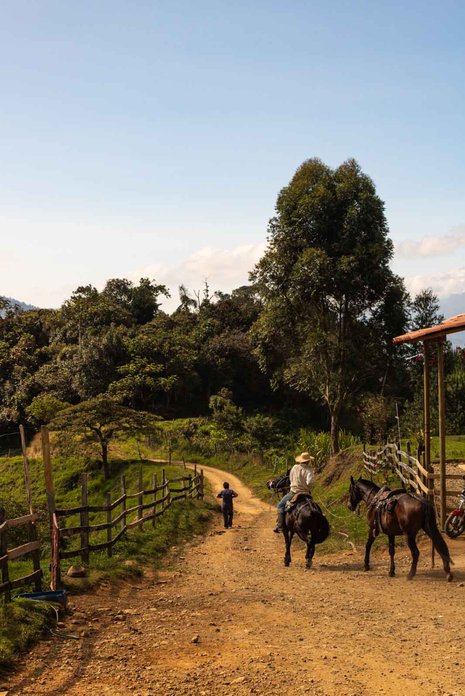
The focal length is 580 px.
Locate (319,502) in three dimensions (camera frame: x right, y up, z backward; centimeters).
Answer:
(297, -527, -1992)

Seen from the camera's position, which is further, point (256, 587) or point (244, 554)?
point (244, 554)

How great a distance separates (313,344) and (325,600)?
20.4 metres

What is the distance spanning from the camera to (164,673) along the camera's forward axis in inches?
242

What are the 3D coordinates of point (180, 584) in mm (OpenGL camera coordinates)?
(-948, -4291, -10577)

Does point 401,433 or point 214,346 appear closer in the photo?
point 401,433

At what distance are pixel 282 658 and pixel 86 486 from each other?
19.7ft

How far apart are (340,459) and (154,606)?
1557 centimetres

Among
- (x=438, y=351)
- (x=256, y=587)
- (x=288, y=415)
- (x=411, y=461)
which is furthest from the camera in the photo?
(x=288, y=415)

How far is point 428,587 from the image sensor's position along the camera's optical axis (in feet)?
30.7

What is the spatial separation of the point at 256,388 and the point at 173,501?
32859mm

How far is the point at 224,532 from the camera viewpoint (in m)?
17.2

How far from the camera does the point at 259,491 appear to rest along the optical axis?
26.0m

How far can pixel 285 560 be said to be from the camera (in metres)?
12.1

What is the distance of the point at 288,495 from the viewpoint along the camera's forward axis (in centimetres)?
1247

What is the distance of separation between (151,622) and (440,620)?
380 cm

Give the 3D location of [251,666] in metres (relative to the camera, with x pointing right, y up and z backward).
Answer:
(0.20, -3.38, -6.17)

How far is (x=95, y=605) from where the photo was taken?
8.77 m

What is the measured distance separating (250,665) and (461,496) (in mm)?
7660

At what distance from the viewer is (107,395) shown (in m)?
38.3

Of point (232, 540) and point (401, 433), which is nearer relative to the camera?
point (232, 540)

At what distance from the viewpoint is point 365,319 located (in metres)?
29.3

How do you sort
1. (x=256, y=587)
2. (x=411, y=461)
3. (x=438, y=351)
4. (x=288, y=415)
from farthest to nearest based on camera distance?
1. (x=288, y=415)
2. (x=411, y=461)
3. (x=438, y=351)
4. (x=256, y=587)
